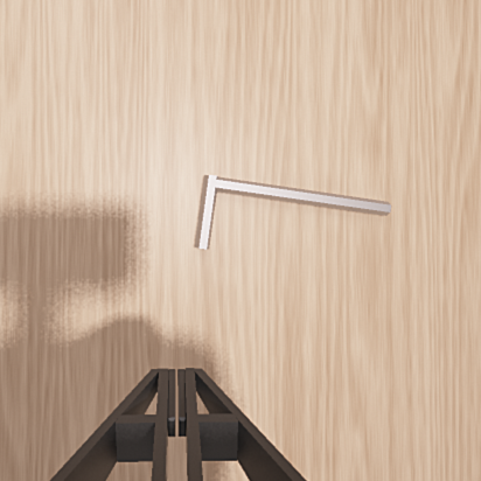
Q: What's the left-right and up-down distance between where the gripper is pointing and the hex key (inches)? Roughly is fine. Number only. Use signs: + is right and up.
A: +2, +1
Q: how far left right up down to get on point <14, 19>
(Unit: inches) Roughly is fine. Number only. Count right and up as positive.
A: -3, +4
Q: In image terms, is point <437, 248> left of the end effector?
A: no
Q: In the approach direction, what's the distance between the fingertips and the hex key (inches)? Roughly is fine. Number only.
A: 4
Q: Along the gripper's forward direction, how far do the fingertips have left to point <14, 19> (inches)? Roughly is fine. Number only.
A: 5
